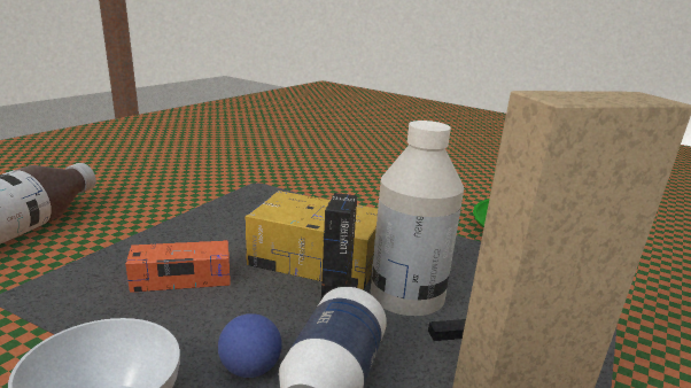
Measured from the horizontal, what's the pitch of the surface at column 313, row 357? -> 30 degrees
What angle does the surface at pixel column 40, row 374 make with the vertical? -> 24 degrees
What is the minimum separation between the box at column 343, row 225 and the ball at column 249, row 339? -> 46 mm
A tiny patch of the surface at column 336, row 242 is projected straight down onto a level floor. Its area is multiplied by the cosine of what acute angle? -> 90 degrees
